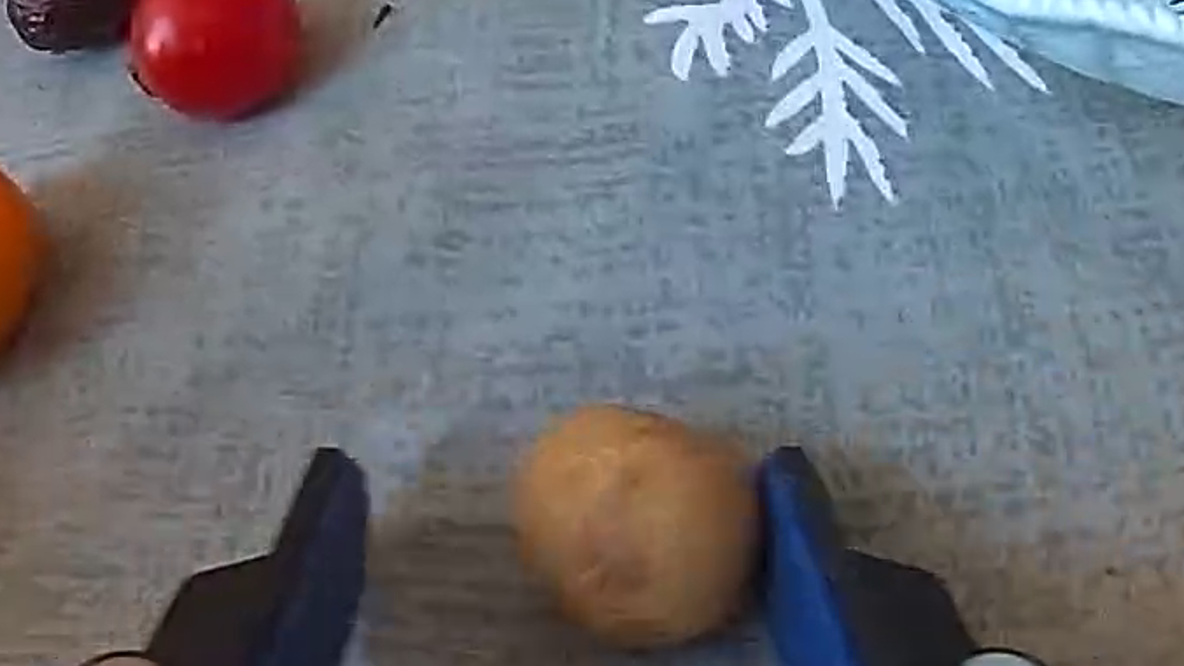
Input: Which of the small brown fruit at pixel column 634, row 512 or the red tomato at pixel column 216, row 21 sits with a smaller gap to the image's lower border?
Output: The small brown fruit.
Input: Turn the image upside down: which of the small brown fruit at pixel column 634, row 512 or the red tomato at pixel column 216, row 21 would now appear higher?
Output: The small brown fruit.
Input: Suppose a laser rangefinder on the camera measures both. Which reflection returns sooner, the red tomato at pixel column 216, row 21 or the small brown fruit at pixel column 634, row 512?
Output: The small brown fruit.
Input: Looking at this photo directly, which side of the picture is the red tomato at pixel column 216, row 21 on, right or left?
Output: Left.
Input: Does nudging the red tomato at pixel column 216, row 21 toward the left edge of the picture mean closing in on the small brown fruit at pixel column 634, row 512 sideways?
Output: No.
